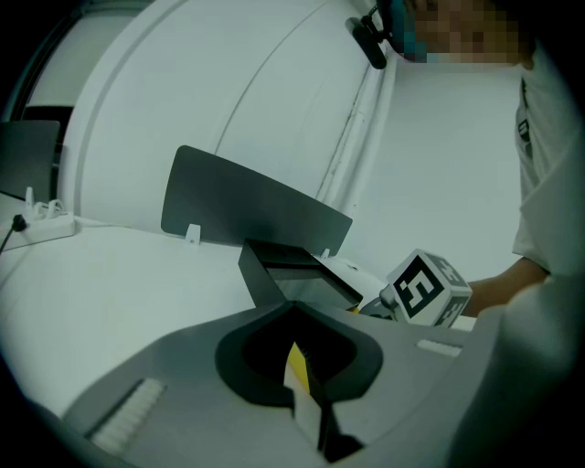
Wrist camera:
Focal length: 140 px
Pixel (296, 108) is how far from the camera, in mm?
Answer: roughly 464 millimetres
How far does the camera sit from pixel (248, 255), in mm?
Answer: roughly 306 millimetres
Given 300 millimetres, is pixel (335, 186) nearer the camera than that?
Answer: no
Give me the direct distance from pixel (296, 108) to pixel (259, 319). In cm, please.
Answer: roughly 70.0 centimetres
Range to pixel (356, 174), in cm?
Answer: roughly 75.9 centimetres
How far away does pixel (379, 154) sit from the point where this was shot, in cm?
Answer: roughly 77.0 centimetres
